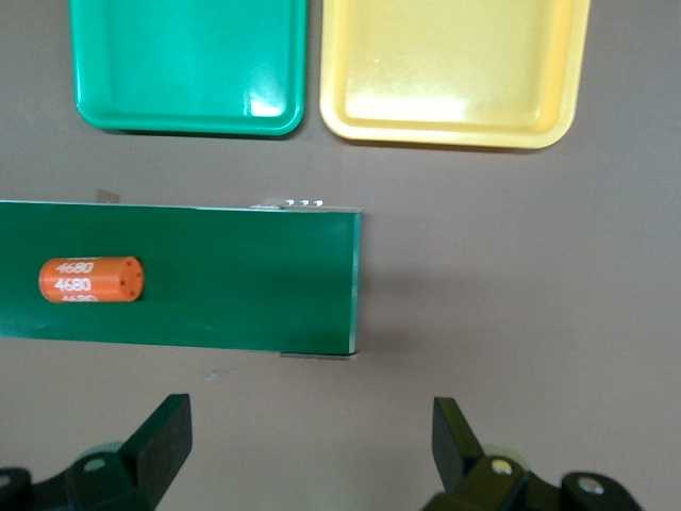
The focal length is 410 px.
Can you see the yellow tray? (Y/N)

Y

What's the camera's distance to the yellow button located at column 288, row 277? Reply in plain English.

I don't see the yellow button anywhere in the frame.

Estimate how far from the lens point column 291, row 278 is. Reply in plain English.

Maybe 42.5 centimeters.

